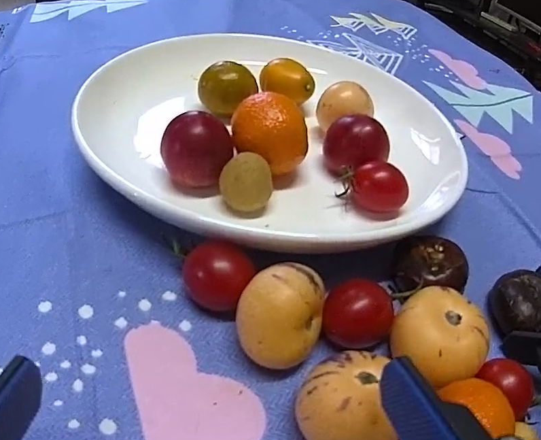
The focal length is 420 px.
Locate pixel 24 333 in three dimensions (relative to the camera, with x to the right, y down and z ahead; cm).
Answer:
(-10.4, 4.9, 15.1)

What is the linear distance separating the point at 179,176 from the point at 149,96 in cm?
11.3

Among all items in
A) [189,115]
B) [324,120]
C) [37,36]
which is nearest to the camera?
[189,115]

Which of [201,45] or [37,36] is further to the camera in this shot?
[37,36]

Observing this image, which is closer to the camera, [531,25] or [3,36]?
[3,36]

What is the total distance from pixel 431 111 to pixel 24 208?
0.940ft

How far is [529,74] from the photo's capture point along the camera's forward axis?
107.6 centimetres

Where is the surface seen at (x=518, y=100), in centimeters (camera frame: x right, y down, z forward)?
(30.2, -14.4, 42.3)

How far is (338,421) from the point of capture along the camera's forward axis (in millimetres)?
122

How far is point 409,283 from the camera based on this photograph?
193 mm

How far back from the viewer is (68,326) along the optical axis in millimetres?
159

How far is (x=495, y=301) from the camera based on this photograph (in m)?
0.20

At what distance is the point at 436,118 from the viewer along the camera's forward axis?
28.9 cm

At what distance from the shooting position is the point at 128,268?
18.6 cm

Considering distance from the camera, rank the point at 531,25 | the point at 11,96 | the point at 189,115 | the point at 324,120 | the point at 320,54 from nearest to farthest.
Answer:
the point at 189,115
the point at 324,120
the point at 11,96
the point at 320,54
the point at 531,25

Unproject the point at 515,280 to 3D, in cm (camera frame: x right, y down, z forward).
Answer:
(13.4, 3.0, 19.7)

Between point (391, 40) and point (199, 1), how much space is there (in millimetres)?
262

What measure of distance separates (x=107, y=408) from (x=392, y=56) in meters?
0.47

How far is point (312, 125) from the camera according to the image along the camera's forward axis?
29.6 centimetres

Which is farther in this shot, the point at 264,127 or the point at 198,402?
the point at 264,127

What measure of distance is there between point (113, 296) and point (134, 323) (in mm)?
17

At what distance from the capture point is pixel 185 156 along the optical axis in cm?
20.5

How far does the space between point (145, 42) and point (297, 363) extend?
36.6 centimetres
